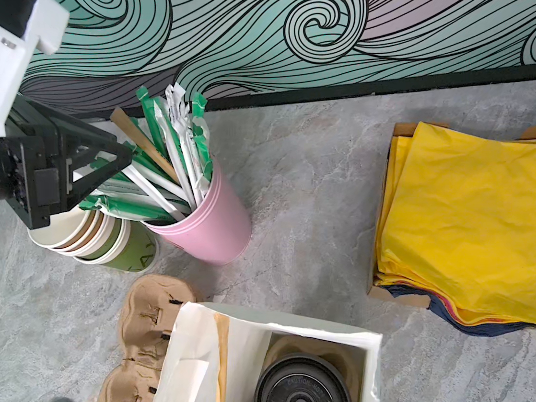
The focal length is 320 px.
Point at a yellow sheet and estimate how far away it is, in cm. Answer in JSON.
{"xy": [508, 233], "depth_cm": 35.8}
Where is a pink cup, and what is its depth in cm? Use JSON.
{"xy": [214, 231], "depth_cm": 38.9}
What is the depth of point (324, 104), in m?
0.514
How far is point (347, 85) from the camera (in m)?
0.531
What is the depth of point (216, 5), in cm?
44.9
